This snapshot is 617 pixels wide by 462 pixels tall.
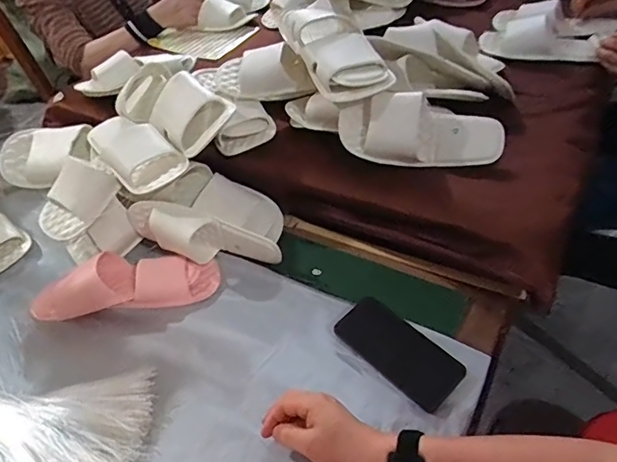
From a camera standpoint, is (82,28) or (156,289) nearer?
(156,289)

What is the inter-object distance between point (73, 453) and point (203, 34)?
0.923 metres

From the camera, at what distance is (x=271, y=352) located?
64.5 cm

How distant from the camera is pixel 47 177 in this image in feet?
2.782

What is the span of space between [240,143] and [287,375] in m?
0.383

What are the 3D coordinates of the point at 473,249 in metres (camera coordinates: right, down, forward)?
(0.215, 0.024, 0.649)

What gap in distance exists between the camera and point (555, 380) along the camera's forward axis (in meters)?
1.295

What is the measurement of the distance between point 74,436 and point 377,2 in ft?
3.274

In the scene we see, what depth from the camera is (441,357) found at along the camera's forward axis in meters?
0.622

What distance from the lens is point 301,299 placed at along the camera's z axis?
27.98 inches

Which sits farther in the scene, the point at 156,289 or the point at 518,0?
the point at 518,0

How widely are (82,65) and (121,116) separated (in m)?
0.439

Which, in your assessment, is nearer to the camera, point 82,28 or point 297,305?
point 297,305

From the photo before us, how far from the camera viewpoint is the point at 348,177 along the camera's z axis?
2.463ft

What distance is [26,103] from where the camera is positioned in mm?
2426

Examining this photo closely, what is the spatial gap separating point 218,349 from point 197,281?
0.119 metres

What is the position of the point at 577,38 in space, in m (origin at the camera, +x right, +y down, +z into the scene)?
(0.517, -0.370, 0.955)

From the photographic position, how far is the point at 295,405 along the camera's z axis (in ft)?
1.773

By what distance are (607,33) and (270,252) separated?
0.722m

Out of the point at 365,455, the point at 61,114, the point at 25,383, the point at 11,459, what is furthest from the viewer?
the point at 61,114

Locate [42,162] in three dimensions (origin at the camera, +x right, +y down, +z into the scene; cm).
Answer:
(-45.0, -11.6, 84.1)

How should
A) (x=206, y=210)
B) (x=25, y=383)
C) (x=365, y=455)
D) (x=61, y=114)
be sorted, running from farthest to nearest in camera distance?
(x=61, y=114)
(x=206, y=210)
(x=25, y=383)
(x=365, y=455)

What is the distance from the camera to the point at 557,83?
898mm
